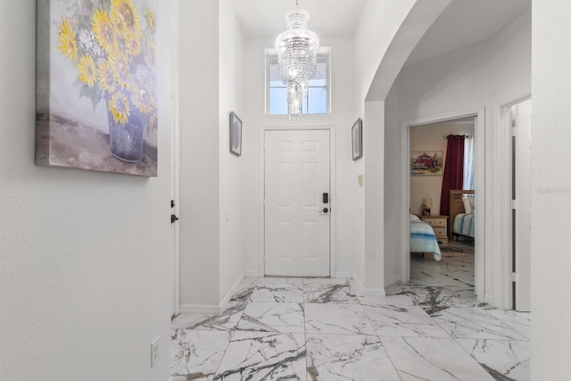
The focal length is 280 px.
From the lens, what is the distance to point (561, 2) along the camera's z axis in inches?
26.5

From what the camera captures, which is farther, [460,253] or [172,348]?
[460,253]

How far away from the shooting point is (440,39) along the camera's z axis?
9.93 feet

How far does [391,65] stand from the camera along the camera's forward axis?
240 cm

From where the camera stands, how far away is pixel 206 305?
2.66 metres

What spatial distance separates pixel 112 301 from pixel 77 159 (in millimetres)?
588

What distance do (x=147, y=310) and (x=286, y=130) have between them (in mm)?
2894

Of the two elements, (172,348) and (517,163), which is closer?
(172,348)

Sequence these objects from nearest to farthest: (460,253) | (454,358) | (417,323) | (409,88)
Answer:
(454,358), (417,323), (409,88), (460,253)

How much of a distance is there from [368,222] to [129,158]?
8.19 ft

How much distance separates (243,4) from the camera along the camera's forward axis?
3.11 m

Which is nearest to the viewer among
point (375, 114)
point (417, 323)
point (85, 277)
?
point (85, 277)

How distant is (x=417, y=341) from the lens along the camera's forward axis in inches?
85.6

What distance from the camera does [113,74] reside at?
104 cm

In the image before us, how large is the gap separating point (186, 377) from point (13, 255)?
4.65ft

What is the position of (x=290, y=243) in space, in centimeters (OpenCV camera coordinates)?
(7, 72, 385)

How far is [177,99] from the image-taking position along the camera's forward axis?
2.65 metres

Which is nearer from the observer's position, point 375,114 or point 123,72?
point 123,72

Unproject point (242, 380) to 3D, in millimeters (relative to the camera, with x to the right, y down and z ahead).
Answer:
(-264, 1160, 1727)

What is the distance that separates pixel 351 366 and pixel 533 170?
1647 millimetres

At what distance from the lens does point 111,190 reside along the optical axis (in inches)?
43.8

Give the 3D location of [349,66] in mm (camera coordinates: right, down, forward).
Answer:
(851, -1653, 3771)

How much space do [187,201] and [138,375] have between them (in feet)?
5.26
